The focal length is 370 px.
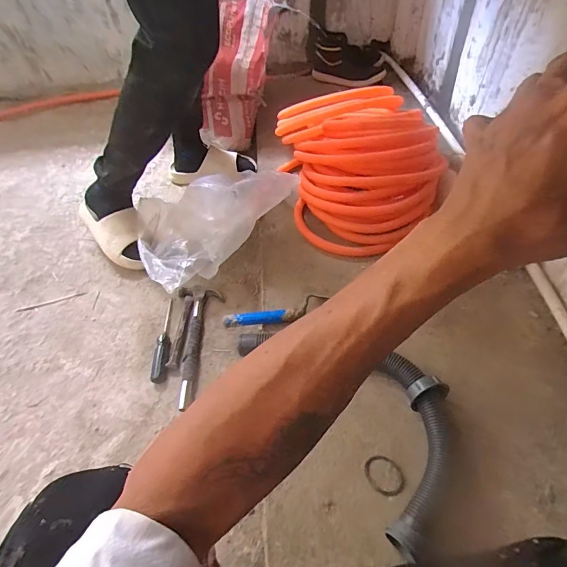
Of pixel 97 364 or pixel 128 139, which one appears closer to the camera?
pixel 97 364

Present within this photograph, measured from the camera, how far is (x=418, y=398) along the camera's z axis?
595 millimetres

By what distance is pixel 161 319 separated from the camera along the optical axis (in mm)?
832

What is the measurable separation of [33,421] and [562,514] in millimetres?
909

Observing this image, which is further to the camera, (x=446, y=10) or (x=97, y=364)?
(x=446, y=10)

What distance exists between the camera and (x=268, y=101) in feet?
4.305

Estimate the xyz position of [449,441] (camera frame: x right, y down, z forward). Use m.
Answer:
(0.267, 0.253, 0.596)

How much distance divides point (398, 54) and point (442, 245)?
1.661 m

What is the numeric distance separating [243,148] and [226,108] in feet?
0.430

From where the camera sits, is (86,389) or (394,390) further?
(86,389)

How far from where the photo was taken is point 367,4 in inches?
57.16

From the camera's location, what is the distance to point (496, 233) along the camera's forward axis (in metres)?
0.175

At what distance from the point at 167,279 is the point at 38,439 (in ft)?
1.257

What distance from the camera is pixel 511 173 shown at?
0.179 m

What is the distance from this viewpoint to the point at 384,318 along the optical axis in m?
0.188

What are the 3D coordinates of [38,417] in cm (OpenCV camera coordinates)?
(-47.5, 26.0, 71.8)

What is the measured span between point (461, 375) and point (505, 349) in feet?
0.355

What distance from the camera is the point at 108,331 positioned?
83.6 cm

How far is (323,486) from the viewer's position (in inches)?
22.80

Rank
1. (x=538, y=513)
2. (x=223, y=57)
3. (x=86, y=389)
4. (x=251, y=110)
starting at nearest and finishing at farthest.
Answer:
(x=538, y=513)
(x=86, y=389)
(x=223, y=57)
(x=251, y=110)

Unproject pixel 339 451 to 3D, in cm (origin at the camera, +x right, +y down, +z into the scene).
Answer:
(9.1, 27.5, 60.6)

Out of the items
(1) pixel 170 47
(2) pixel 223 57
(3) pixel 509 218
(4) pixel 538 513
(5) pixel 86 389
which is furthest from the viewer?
(2) pixel 223 57

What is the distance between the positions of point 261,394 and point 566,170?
17.9 centimetres
